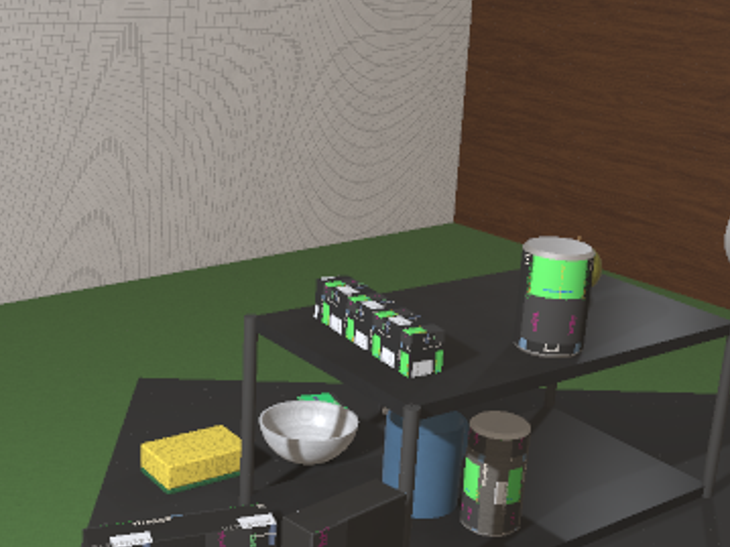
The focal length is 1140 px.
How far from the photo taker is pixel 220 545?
1.16 m

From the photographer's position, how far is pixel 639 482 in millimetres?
1350

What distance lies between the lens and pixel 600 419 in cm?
155.9

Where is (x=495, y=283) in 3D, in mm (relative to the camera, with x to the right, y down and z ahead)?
(159, 13, 1381)

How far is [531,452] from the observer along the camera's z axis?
4.644ft

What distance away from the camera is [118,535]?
1139 mm

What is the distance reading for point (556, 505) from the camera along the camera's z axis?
1.29 m

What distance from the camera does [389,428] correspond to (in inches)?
48.84

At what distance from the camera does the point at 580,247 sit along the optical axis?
1147 millimetres

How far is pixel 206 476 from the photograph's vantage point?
4.333 ft

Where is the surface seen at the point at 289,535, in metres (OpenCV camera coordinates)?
(-0.059, 0.209, 0.906)
